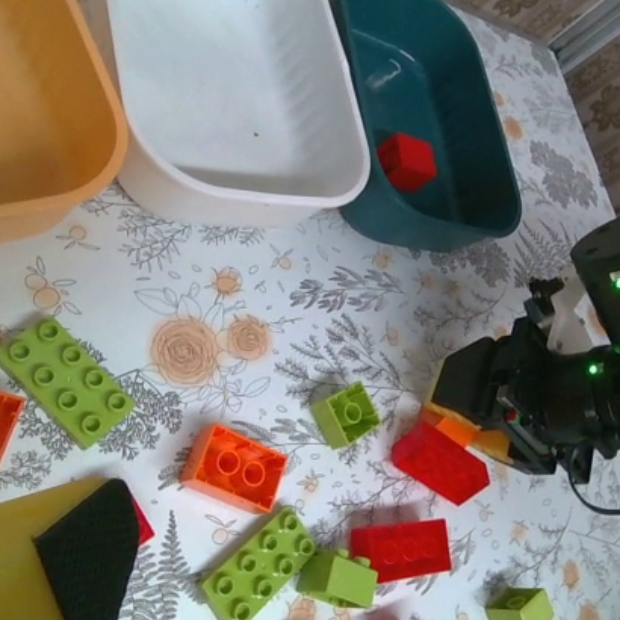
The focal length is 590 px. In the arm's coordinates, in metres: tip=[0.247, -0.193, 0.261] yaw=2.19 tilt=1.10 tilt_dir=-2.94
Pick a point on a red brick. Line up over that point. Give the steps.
Red brick: at (407, 161)
Where the gripper would land: (49, 571)
Gap right in the image: about 0.185 m
Gap up in the image: about 0.304 m
Image right, in the arm's axes = (cos(yaw), sin(yaw)) = (cos(2.19), sin(2.19)) = (-0.580, 0.814)
Image up, in the arm's axes = (-sin(yaw), cos(yaw)) = (-0.814, -0.580)
Move = gap right * image right + gap up * image up = 0.185 * (-0.580, 0.814) + 0.304 * (-0.814, -0.580) = (-0.355, -0.026) m
Target = tip + move = (0.247, -0.193) + (-0.355, -0.026) = (-0.108, -0.219) m
Length of the move = sqrt((-0.355)^2 + (-0.026)^2) = 0.356 m
Lined up before the move (within 0.02 m)? 0.356 >= 0.02, so no
